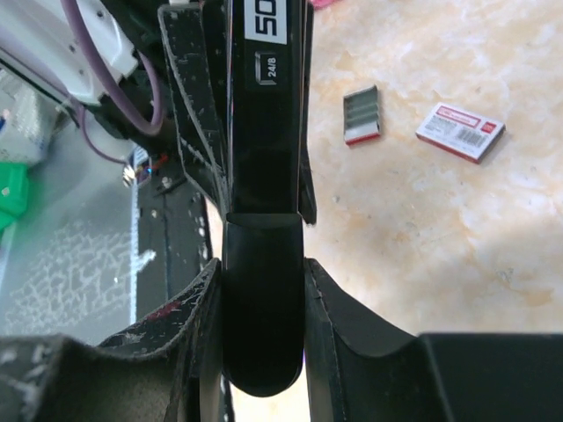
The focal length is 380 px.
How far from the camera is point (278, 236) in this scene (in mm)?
118

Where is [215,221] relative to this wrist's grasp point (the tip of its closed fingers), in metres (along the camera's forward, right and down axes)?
(0.336, -0.079, -0.009)

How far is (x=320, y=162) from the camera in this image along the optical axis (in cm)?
43.8

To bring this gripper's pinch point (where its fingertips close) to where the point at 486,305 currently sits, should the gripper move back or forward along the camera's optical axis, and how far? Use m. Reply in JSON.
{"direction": "forward", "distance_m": 0.140}

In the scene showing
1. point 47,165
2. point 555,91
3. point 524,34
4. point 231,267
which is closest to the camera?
point 231,267

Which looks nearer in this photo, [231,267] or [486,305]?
[231,267]

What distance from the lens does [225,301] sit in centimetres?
12.2

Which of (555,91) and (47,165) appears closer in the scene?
(555,91)

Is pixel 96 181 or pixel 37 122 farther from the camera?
pixel 37 122

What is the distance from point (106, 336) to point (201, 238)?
177mm

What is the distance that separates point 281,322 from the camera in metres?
0.12

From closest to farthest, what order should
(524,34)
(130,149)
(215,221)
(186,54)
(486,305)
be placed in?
(186,54), (486,305), (524,34), (215,221), (130,149)

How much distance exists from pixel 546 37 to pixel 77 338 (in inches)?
25.46

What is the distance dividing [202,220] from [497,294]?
0.34m

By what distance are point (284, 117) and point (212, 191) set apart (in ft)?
0.39

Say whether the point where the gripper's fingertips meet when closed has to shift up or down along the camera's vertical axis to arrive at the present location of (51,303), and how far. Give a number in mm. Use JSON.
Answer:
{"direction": "down", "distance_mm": 122}

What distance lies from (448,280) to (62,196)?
0.70 metres

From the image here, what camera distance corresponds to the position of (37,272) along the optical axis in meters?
0.65

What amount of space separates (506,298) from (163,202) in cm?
43.8

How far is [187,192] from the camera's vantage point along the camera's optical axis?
1.754 ft

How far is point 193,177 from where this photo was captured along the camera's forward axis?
242 millimetres

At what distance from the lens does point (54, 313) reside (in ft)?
1.85

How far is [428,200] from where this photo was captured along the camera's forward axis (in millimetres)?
351

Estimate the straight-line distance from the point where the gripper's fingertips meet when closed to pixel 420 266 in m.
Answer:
0.22

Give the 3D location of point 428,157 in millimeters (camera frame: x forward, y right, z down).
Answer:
(370, 143, -52)

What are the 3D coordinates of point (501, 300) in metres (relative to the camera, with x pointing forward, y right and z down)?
(0.285, 0.166, 0.067)

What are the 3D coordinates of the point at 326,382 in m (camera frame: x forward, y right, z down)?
(0.076, 0.009, 0.035)
